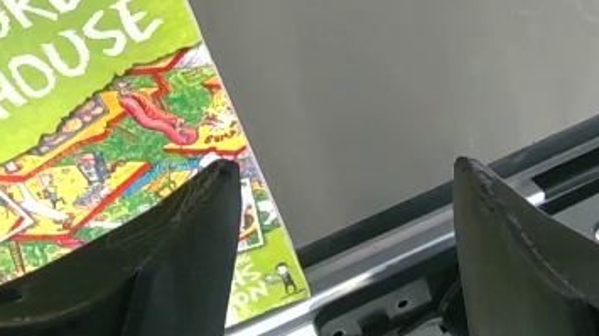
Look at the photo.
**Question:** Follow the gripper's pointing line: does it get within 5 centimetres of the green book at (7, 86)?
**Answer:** Nope.

